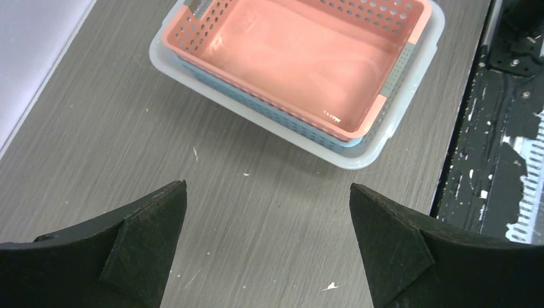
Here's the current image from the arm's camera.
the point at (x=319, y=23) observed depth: 46 cm
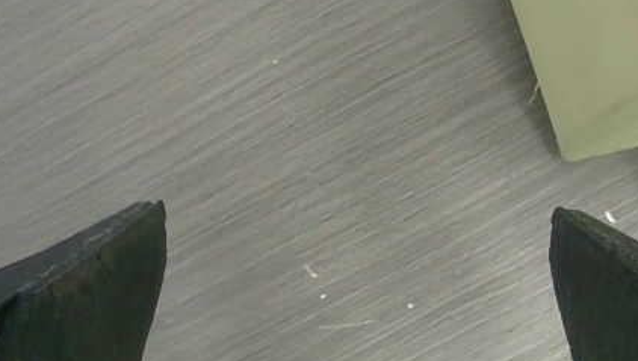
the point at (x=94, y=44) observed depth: 49 cm
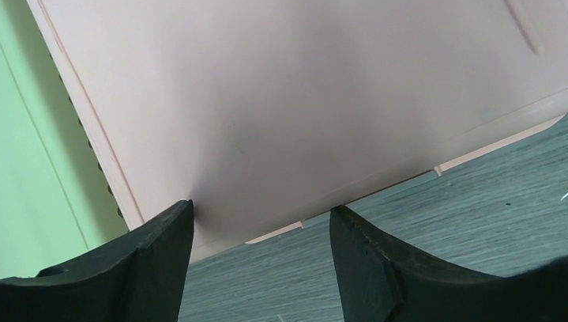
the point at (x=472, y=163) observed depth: 17 cm
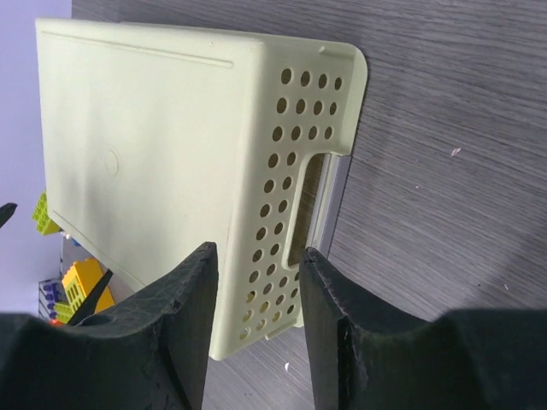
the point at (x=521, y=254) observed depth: 19 cm
